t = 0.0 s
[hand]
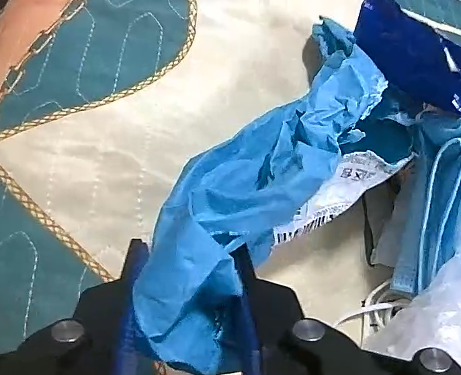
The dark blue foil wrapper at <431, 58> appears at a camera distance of fourteen centimetres.
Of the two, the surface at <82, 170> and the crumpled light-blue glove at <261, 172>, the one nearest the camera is the crumpled light-blue glove at <261, 172>.
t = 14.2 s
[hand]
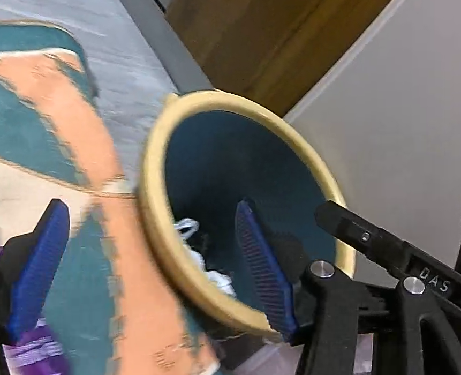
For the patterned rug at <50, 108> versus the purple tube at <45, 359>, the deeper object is the patterned rug.
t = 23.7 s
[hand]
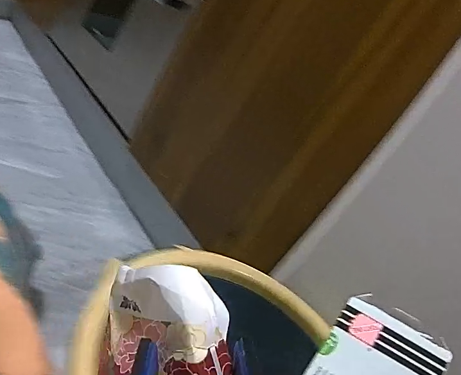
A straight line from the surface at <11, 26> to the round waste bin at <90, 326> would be one hundred forty-nine centimetres long.
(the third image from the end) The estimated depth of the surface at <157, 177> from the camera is eighteen centimetres.
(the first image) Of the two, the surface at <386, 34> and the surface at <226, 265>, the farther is the surface at <386, 34>.
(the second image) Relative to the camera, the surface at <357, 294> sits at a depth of eight centimetres.
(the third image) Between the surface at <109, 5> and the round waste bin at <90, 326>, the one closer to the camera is the round waste bin at <90, 326>.
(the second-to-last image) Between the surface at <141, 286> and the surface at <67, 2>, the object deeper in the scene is the surface at <67, 2>.
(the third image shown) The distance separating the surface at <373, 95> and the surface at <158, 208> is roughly forty-two centimetres.
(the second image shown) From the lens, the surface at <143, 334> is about twenty-one centimetres away.
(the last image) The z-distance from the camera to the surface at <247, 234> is fifty-seven centimetres.
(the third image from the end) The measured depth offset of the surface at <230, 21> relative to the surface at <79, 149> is six centimetres.
